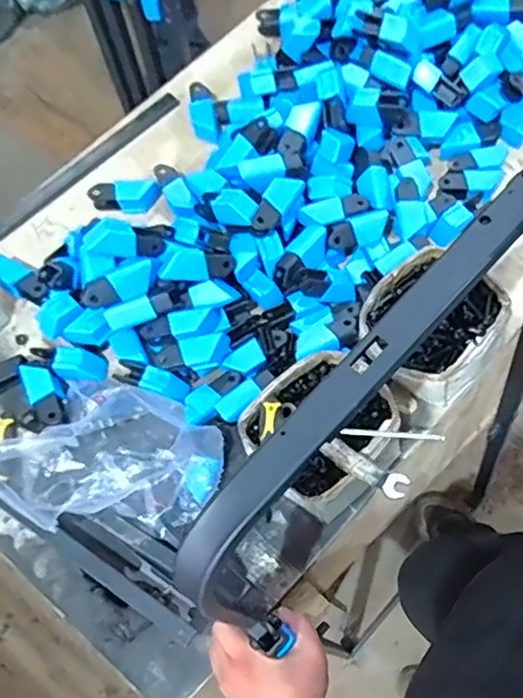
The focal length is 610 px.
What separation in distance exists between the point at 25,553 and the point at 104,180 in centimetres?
49.8

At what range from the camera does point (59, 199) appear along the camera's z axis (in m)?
0.91

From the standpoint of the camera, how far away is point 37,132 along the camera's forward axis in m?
2.06

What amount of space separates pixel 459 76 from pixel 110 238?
499 mm

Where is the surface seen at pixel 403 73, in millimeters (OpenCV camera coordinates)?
(187, -330, 824)

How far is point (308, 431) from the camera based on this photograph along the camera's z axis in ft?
1.30

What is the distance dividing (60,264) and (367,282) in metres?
0.35

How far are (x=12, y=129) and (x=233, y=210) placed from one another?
150.0cm

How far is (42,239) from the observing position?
0.91 metres

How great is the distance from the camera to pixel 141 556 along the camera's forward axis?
2.190ft

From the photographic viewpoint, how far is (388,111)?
808 millimetres

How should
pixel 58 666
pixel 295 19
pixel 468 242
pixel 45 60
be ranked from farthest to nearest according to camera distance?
pixel 45 60, pixel 58 666, pixel 295 19, pixel 468 242

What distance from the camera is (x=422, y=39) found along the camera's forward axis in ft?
2.85

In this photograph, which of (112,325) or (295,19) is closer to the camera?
(112,325)

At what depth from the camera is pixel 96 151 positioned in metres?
0.94

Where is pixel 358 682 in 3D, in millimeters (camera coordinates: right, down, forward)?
(207, 727, 1187)

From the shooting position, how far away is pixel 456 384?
0.67 meters

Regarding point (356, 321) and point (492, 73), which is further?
point (492, 73)

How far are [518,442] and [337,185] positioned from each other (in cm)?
88.5

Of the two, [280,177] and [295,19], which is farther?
[295,19]

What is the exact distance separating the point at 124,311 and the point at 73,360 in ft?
0.30

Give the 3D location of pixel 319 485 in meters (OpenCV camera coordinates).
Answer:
(0.063, 0.151, 0.632)

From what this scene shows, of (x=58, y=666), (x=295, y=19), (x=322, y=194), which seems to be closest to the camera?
(x=322, y=194)
